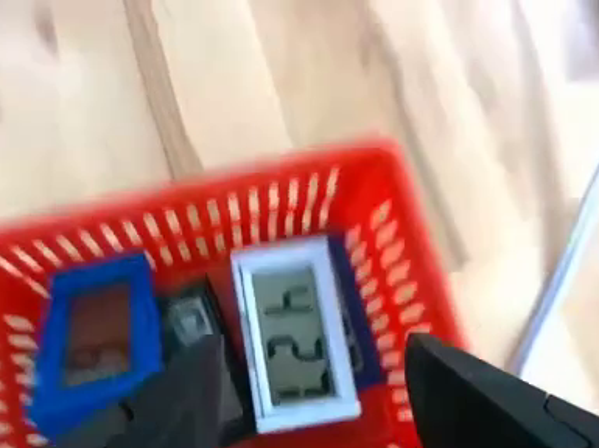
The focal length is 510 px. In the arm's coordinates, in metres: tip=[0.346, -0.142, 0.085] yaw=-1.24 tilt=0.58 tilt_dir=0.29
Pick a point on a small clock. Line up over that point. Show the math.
Small clock: at (302, 386)
Spot straight below the gripper: (302, 369)
Error right in the image ≈ 0.000 m
Error up in the image ≈ -0.005 m
Image right, in the arm's axes = (cos(yaw), sin(yaw)) = (cos(-1.24), sin(-1.24)) = (0.325, -0.946)
Image up, in the arm's axes = (-sin(yaw), cos(yaw)) = (0.946, 0.325)
Move = error right × image right + error up × image up = 0.000 × (0.325, -0.946) + (-0.005) × (0.946, 0.325) = (-0.005, -0.002) m
Target = tip + move = (0.346, -0.142) + (-0.005, -0.002) = (0.341, -0.144) m
Distance to move = √((-0.005)² + (-0.002)²) = 0.005 m
Lined up before moving (within 0.02 m)? 0.005 < 0.02, so yes
